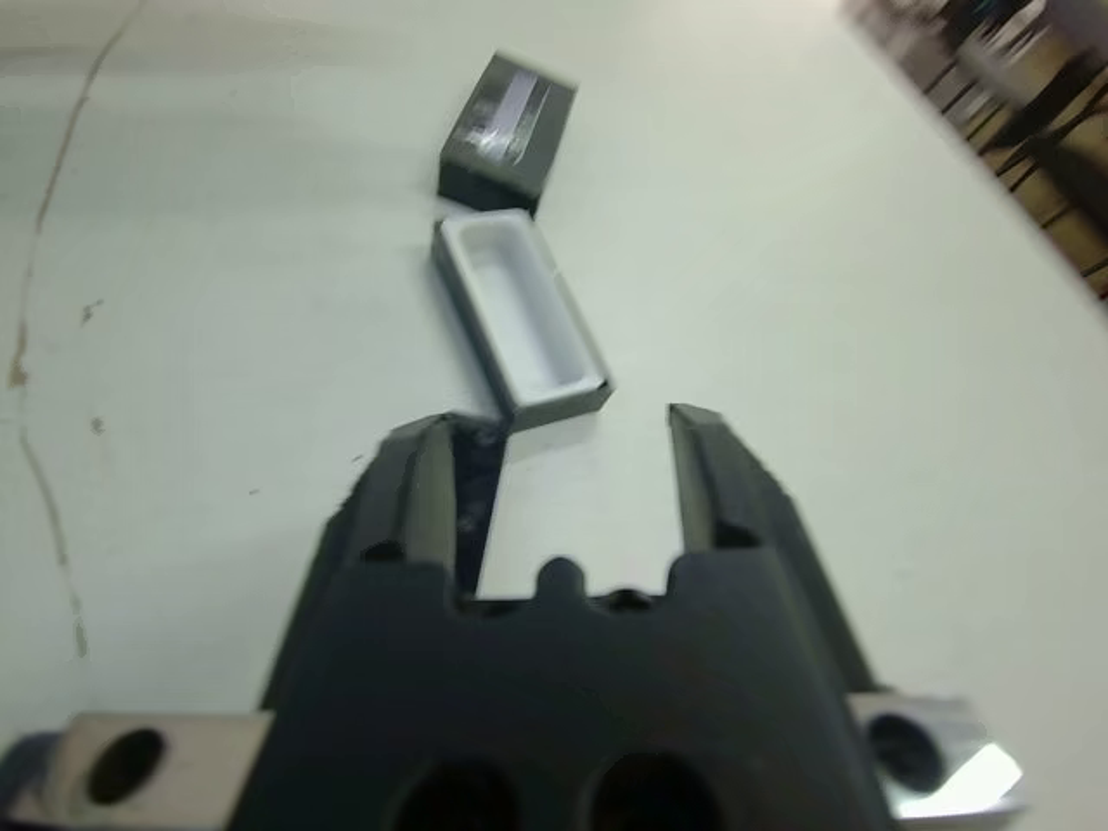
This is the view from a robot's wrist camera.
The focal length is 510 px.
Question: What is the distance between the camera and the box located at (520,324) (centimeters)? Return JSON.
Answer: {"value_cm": 24.6}

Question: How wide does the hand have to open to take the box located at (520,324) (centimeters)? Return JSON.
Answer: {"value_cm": 5.1}

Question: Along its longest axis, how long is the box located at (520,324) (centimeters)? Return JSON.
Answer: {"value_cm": 10.7}

